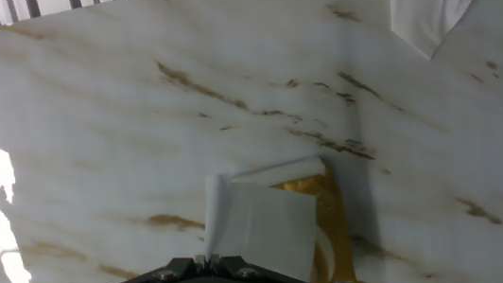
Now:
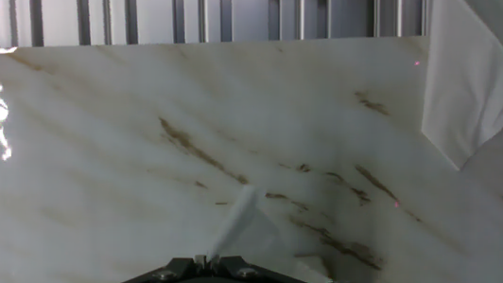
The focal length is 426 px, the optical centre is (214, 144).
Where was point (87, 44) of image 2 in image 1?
[78, 6]
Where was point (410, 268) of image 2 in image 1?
[399, 153]
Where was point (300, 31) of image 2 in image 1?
out of view
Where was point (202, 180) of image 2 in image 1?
[205, 110]
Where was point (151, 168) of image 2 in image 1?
[158, 109]
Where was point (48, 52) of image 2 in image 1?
[46, 20]
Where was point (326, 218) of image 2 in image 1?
[319, 123]
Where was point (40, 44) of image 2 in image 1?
[37, 15]
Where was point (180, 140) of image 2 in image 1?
[179, 79]
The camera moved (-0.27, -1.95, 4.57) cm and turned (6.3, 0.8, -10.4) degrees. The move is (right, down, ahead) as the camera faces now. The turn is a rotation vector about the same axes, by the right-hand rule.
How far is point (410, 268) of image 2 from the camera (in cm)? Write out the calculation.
In image 1: (399, 153)
Lens distortion: small
Without the rotation = (399, 153) rotated by (-6.3, -0.8, 10.4) degrees = (385, 233)
Shift in y = 233 − 268 = -35 px
Pixels from centre = 233 − 144 = 89 px
Depth = (focal length × move down − pixels from centre × move ahead) / shift = (426 × (-1.95) − 89 × 4.57) / (-35) = (-830.7 − 406.73) / (-35) = -1237.43 / (-35) = 35.4 cm
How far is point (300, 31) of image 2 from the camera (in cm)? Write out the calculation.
In image 1: out of view, so can't triangulate
Estimated depth ≈ 34.8 cm
